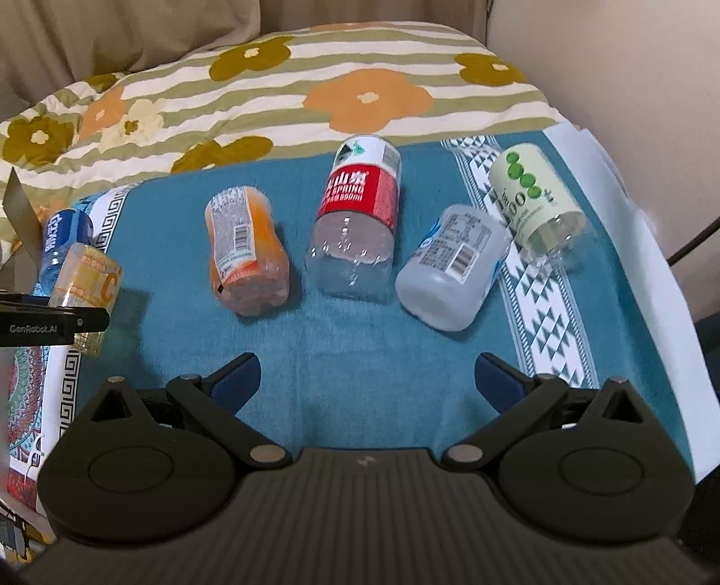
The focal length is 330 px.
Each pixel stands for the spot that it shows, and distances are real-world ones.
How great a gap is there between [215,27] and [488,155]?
117.9cm

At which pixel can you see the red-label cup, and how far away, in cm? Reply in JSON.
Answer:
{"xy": [358, 216], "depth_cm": 21.8}

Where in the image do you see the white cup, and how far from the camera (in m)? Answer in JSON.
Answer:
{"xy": [455, 266], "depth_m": 0.199}

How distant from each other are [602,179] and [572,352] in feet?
0.630

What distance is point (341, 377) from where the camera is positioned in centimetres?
22.7

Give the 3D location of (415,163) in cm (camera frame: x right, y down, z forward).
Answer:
(5.1, -11.8, 32.5)

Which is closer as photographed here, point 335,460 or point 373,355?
point 335,460

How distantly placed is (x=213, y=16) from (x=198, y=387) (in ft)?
4.355

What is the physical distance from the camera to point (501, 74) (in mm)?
724

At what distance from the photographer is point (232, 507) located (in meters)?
0.041

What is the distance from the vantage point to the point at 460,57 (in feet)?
2.604

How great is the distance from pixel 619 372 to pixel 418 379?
177 millimetres

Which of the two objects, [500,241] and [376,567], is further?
[500,241]

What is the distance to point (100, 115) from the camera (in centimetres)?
76.3

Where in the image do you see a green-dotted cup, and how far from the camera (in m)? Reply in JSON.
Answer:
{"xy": [536, 203], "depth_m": 0.233}

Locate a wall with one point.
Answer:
(630, 68)

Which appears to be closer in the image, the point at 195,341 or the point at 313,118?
the point at 195,341

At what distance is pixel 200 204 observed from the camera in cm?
30.9

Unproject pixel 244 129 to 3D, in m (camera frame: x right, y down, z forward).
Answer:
(-0.264, -0.328, 0.649)

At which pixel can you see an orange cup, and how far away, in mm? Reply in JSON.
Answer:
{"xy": [245, 257], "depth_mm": 207}

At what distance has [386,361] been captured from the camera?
0.761 feet

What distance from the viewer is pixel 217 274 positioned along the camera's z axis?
0.210m
